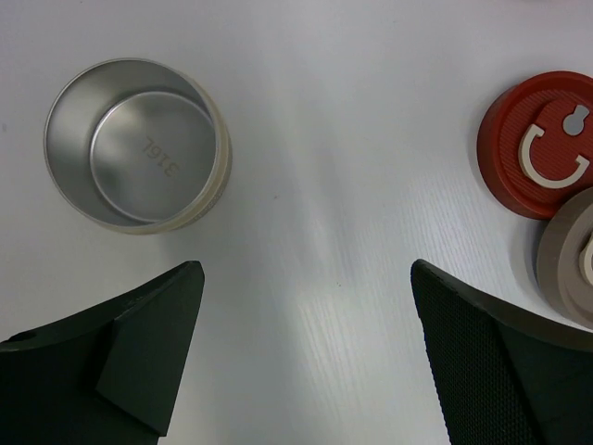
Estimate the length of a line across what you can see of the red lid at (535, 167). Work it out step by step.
Real size ≈ 10.9 cm
Endpoints: (535, 77), (535, 217)
Apparent size = 217 − 77 = 140 px
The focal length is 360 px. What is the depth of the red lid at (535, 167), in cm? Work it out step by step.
Distance from the camera = focal length × real size ÷ apparent size = 360 × 10.9 ÷ 140 = 28.0 cm
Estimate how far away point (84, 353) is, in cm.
7.3
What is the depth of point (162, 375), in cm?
11.1
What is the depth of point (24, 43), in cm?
27.8
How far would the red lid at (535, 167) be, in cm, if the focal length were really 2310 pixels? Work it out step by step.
Distance from the camera = focal length × real size ÷ apparent size = 2310 × 10.9 ÷ 140 = 179.8 cm
